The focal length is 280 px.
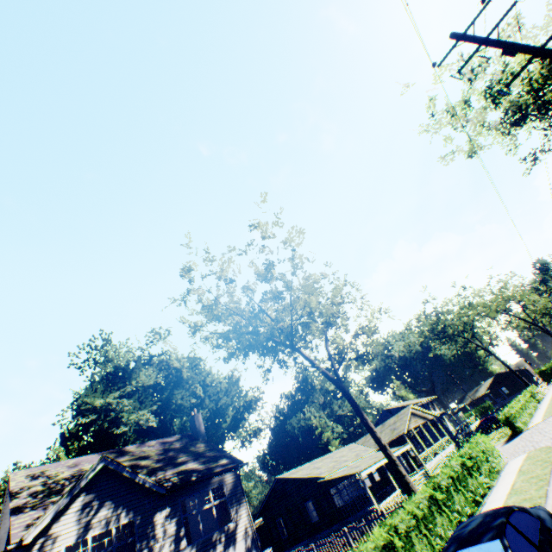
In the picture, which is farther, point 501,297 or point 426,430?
point 501,297

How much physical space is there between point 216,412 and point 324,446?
2246 centimetres

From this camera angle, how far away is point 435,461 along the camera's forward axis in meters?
30.8

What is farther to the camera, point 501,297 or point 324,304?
point 501,297

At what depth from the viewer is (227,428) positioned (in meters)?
52.8

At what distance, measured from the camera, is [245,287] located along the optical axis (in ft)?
75.6

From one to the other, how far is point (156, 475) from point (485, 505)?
54.5 ft

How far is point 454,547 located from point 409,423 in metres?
32.8

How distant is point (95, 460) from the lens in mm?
17438

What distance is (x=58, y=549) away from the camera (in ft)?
37.0

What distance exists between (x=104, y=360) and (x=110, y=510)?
3291 cm

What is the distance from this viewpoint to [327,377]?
2134 cm

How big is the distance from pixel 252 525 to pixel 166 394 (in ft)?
114

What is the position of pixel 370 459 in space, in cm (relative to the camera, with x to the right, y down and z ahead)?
(954, 1852, 2789)

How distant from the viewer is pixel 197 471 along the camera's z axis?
54.3ft

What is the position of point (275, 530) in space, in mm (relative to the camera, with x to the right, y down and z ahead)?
(-45, 26852, 29078)

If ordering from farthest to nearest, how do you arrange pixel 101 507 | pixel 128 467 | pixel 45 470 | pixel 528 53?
pixel 45 470
pixel 128 467
pixel 101 507
pixel 528 53

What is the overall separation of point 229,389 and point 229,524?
40.4 meters

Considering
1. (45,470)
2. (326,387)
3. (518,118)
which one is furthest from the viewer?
(326,387)

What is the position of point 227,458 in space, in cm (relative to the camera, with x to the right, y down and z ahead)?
(-325, 1216, 1839)

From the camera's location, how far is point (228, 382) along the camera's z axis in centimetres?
5628

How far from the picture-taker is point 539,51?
740 cm

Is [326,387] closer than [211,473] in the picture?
No
